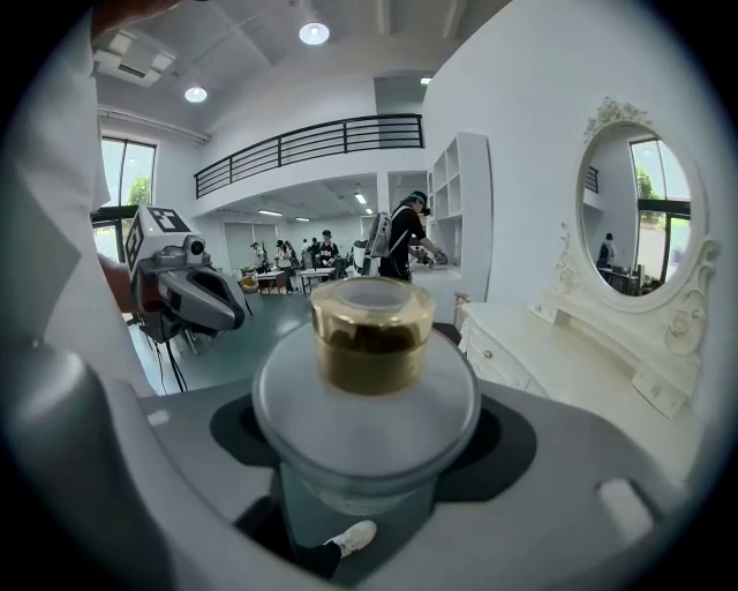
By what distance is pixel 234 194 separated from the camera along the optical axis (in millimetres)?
3690

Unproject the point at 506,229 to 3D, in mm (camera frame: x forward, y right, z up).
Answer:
(1018, 985, 459)

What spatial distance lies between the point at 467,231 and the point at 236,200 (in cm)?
545.2

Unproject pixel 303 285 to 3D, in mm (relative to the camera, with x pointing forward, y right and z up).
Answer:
(4204, -1645, 185)

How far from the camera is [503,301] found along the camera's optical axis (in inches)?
44.54

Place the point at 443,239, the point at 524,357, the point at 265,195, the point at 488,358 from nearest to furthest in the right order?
the point at 524,357 < the point at 488,358 < the point at 443,239 < the point at 265,195

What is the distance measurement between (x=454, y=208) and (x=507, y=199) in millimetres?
531

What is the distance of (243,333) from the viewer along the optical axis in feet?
8.054

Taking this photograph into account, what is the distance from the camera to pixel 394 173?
10.371 ft

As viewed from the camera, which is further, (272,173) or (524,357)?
(272,173)

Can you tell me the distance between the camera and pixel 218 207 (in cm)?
383.3

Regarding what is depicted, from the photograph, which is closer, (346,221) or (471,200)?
(471,200)

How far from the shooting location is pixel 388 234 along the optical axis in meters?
1.542

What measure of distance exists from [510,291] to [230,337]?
140.16 inches

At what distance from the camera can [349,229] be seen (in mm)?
4953

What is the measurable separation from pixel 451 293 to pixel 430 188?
1516 mm

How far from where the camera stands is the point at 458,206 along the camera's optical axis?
4.604ft
